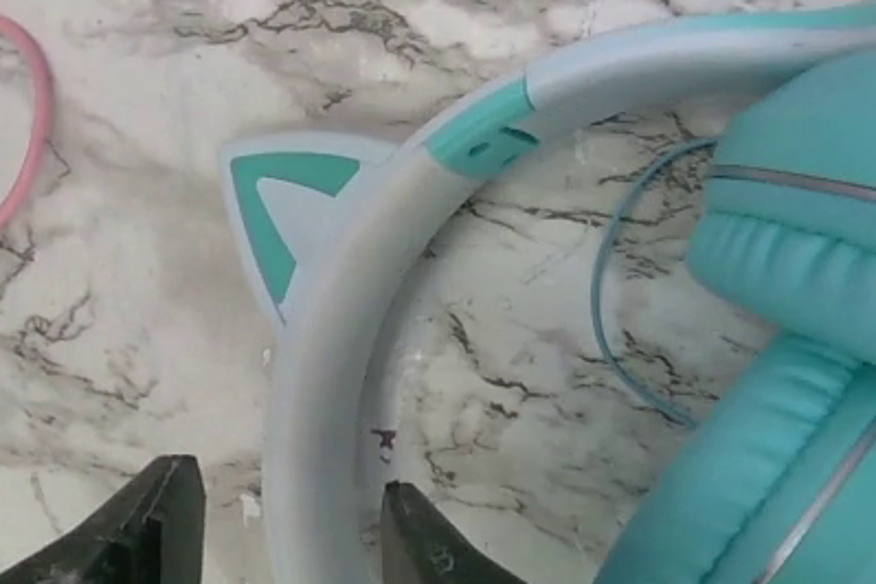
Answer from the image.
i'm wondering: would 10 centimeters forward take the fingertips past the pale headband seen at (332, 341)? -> yes
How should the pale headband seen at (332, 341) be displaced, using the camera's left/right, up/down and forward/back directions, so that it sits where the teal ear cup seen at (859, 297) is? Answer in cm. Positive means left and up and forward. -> (-7, +0, -8)
